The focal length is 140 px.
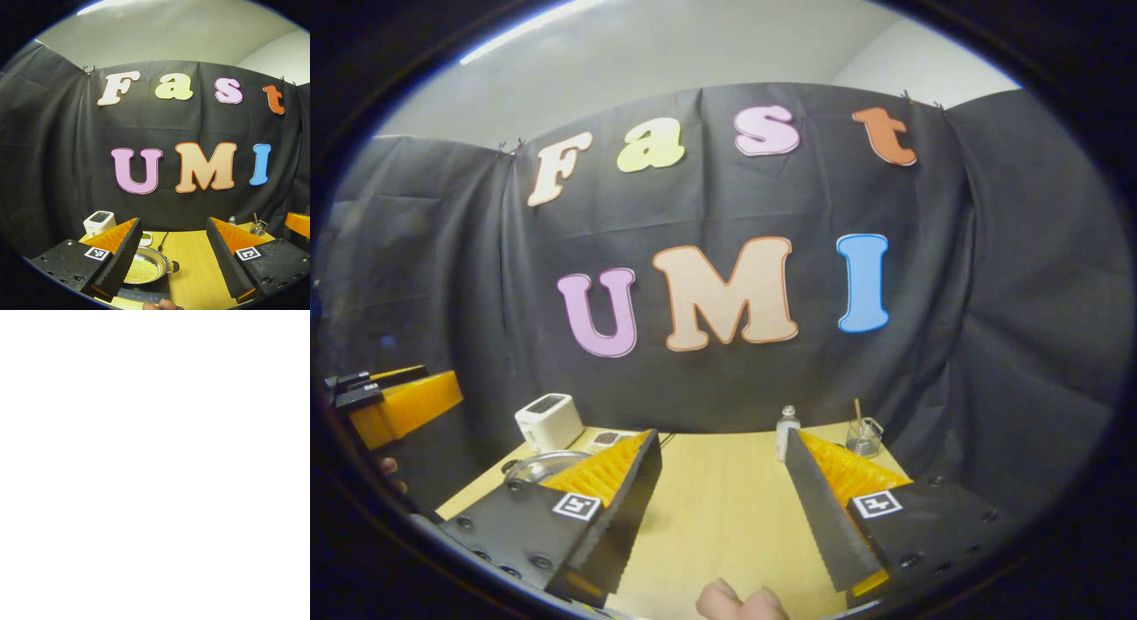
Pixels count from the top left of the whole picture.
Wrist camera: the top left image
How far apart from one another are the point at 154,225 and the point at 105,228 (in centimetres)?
31.0

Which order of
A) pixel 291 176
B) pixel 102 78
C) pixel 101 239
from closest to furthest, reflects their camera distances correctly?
pixel 101 239, pixel 291 176, pixel 102 78

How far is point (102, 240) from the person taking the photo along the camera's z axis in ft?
0.274

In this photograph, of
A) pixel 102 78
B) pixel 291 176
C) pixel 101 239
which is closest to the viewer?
pixel 101 239

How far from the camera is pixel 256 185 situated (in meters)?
0.644

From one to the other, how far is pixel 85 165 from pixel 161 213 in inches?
22.41

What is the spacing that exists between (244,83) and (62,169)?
1303 millimetres

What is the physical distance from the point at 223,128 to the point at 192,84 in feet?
1.143

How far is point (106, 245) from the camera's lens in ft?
0.250

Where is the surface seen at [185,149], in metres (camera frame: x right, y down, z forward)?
(0.152, -0.034, 0.688)

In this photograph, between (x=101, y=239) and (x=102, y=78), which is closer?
(x=101, y=239)

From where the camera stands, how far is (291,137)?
1.799 ft

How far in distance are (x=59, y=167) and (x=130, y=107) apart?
59.5 centimetres

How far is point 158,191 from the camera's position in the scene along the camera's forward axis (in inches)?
28.83

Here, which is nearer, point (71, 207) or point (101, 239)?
point (101, 239)

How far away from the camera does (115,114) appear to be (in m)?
0.770

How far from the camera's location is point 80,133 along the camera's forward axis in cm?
80.5

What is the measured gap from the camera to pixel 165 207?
0.731 m

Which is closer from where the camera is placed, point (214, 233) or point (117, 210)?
point (214, 233)

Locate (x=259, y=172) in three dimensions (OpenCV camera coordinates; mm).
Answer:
(609, 120, 629)

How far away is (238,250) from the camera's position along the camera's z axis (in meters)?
0.055

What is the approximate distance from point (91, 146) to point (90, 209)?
0.486 metres

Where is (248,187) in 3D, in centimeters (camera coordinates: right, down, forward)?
(54.5, 21.8, 65.3)
